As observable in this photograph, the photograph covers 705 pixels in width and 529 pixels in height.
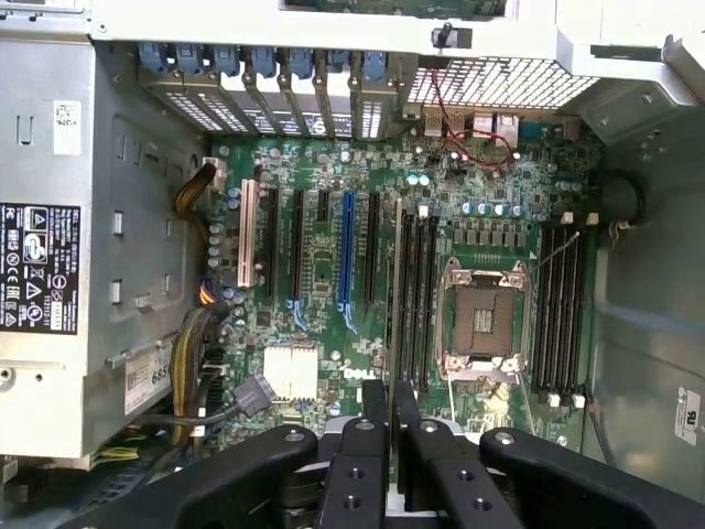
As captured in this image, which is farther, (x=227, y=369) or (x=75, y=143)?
(x=227, y=369)

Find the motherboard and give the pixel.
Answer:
(364, 375)

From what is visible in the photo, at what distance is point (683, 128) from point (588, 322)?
6.61 inches

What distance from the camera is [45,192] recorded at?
0.21m

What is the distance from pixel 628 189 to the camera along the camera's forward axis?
0.32 metres

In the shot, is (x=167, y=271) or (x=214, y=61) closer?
(x=214, y=61)

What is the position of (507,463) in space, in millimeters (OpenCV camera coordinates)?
(35, 43, 96)

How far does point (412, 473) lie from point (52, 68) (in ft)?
0.80

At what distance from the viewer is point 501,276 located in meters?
0.36

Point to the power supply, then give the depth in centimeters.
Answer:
(66, 252), 21.5 centimeters

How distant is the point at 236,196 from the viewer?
1.163ft

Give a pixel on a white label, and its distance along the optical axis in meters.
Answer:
(145, 380), 0.285 meters

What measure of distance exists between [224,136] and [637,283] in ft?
1.11

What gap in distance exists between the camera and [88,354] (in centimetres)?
22.0

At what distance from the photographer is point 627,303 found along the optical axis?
322mm

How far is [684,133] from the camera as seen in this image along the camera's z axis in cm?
25.5

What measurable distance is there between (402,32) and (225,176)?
20.0 centimetres

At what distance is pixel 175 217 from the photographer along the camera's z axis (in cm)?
31.4

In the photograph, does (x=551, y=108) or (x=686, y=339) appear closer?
(x=686, y=339)

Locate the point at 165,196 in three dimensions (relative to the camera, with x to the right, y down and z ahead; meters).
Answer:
(-0.128, -0.050, 0.297)
